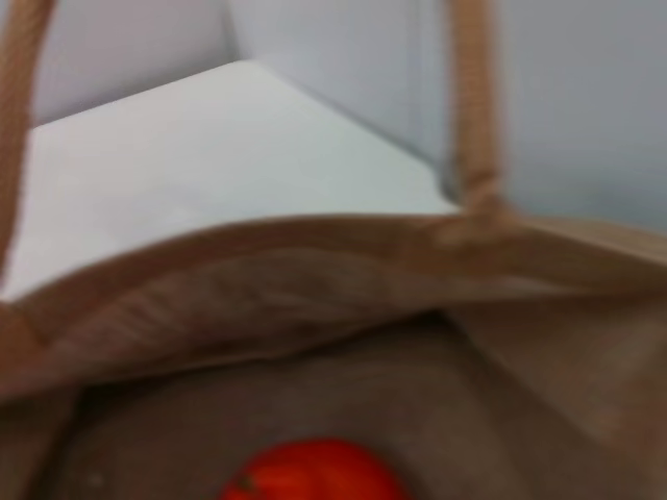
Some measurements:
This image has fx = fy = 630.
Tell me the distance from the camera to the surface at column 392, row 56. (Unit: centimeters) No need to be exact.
52
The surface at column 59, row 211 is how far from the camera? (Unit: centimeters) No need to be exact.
57
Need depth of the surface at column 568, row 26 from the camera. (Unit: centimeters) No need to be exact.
36
